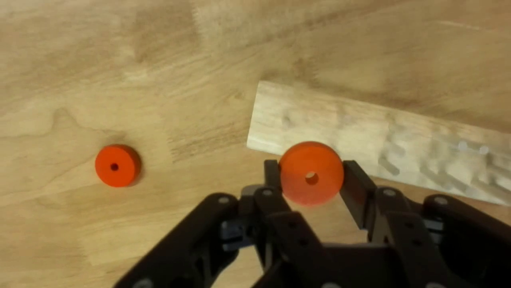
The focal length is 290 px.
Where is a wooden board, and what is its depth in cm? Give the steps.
Location: (359, 138)
Edge pixels: (377, 176), (392, 108)
Span in the image = sqrt((392 - 377)^2 + (176 - 108)^2) = 70 px
Actual span ≈ 5.5 cm
Depth = focal length * actual span / span in the image = 290 * 5.5 / 70 = 22.8 cm
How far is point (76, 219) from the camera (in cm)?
27.3
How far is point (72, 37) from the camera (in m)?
0.240
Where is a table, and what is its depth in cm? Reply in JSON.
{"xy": [60, 240], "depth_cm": 27.9}
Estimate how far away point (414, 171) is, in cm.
23.2
